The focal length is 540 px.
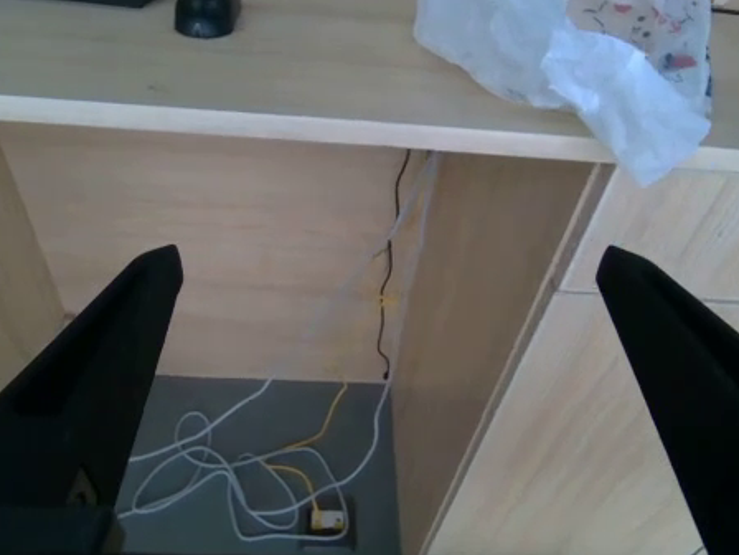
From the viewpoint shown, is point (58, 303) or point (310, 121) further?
point (58, 303)

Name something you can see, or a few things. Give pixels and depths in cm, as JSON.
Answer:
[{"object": "bag", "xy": [586, 45], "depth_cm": 31.5}]

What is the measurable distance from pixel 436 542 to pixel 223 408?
0.590 m

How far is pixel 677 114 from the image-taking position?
0.323 meters

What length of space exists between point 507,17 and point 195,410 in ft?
3.590

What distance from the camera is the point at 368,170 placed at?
911 mm

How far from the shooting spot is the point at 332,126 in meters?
0.359

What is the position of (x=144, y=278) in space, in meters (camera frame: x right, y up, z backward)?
(-0.047, 0.000, -0.111)

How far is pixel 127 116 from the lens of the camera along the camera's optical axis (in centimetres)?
34.8

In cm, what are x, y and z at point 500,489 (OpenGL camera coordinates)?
(17.7, -28.6, -72.8)

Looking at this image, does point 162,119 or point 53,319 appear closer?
point 162,119

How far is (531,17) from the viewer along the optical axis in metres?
0.336

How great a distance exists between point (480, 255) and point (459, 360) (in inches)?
6.18

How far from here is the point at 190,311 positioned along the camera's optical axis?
1.123 m

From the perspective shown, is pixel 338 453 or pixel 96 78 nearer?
pixel 96 78

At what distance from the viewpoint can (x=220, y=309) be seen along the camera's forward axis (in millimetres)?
1122

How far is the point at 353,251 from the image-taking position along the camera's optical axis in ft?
3.377

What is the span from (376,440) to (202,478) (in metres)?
0.381
